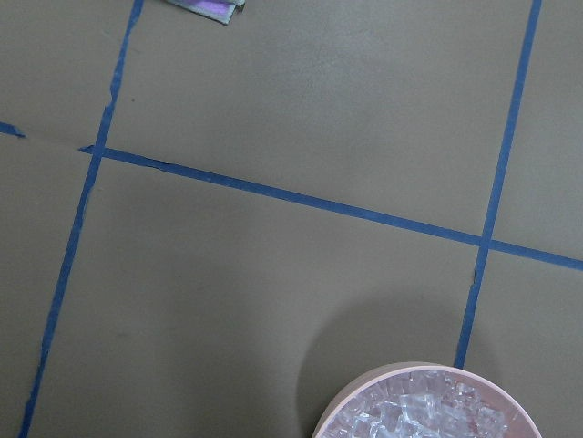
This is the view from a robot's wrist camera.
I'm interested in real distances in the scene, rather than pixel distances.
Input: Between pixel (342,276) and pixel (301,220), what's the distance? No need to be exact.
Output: I get 0.07 meters.
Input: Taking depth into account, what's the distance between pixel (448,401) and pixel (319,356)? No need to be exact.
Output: 0.12 meters or so.
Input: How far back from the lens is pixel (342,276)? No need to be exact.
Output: 0.43 meters from the camera.
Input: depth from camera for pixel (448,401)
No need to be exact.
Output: Around 0.38 meters.
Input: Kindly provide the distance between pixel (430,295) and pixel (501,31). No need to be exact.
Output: Estimated: 0.29 meters.
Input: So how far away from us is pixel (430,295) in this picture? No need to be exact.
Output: Roughly 0.43 meters.
